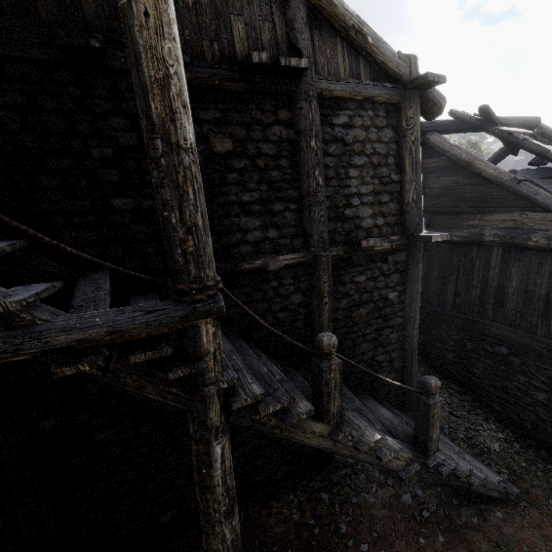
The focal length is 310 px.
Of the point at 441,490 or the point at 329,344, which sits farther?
the point at 441,490

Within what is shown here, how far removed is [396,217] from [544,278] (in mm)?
3925

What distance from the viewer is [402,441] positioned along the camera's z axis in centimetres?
528

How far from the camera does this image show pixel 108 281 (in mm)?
4145

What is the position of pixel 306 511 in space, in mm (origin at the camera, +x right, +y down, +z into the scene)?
(602, 4597, 5952)

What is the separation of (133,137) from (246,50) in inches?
88.6

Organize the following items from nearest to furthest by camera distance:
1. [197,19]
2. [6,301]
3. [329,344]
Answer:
1. [6,301]
2. [329,344]
3. [197,19]

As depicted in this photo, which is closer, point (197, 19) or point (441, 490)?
point (197, 19)

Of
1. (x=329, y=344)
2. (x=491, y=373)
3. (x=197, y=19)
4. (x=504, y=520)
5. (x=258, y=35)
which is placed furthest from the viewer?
(x=491, y=373)

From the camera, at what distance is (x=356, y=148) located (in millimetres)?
5971

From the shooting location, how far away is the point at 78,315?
8.67ft

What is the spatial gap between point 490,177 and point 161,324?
9.01 metres

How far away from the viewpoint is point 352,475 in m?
6.64

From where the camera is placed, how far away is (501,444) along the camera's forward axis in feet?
24.0

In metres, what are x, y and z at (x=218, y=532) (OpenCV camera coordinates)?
(-0.63, 2.85, 3.40)

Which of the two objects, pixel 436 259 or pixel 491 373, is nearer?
pixel 491 373

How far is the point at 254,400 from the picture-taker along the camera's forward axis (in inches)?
129

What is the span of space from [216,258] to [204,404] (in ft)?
8.63

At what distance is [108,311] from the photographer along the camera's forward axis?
8.94 feet

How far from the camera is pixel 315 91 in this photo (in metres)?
5.37

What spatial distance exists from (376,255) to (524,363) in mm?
4935

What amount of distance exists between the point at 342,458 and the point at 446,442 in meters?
2.32

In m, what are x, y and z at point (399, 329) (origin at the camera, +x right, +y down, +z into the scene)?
(2.92, 1.26, 7.28)
